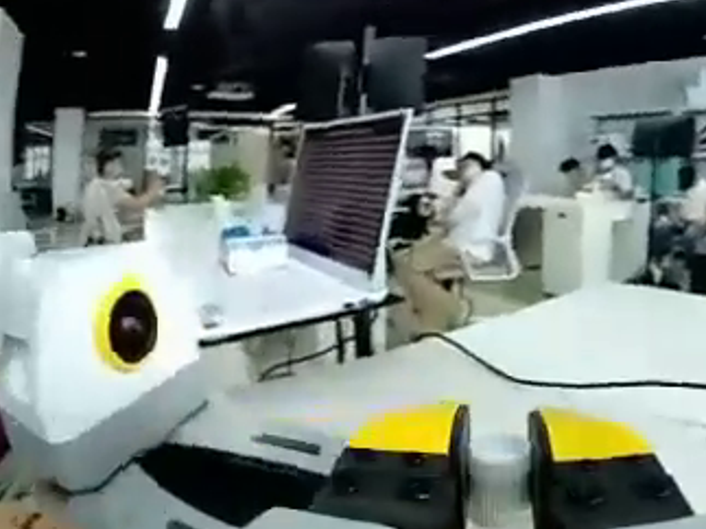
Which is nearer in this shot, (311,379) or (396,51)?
(311,379)

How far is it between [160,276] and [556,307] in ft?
2.918

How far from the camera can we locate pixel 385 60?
1.891 m

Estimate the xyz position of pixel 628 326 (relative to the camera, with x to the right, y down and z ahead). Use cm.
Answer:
(48.6, 12.5, 72.4)

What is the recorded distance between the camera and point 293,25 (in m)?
0.674

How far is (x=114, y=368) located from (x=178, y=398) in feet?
0.093

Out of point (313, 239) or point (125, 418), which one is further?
point (313, 239)

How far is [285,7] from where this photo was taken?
67.8cm

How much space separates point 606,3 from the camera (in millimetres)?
3295

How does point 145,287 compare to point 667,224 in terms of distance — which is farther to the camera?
point 667,224

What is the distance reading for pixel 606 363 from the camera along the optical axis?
590mm

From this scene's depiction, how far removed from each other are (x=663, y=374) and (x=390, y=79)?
1.707m

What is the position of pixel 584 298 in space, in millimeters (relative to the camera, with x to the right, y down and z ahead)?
(502, 83, 925)

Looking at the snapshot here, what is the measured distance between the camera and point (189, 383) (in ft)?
0.494

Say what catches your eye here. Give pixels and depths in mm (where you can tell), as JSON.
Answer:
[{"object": "toothpaste tube", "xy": [499, 492], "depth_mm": 95}, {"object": "black cable", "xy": [595, 385]}, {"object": "open laptop", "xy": [346, 191], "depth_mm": 697}]

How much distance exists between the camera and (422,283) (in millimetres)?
2549

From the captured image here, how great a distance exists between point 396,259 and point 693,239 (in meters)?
2.837

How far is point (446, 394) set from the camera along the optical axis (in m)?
0.569
